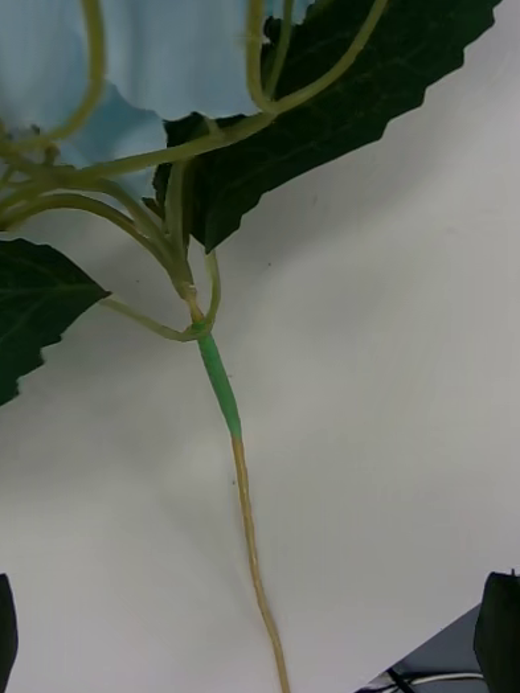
### What's the distance from my viewpoint to the spot at pixel (363, 390)? Roughly is fine.
165 mm

### What depth does the camera see the spot at pixel (287, 394) at? Roughly is fine.
159 mm

### how much further back is the spot at pixel (244, 648) compared to the spot at pixel (498, 126)
Roughly is fine.
42 mm

### Is the spot at pixel (376, 396) out past 380 mm from the camera? (yes/no)
no

### Estimate the distance between the camera and the spot at pixel (449, 365). Roughly is fine.
171 mm

### what is distance of the spot at pixel (385, 482) to the camera
Roughly is fine.
180 mm

